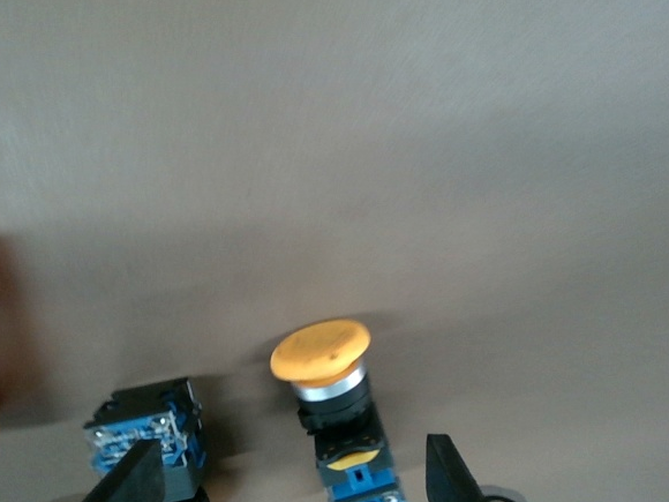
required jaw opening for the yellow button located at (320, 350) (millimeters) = 39
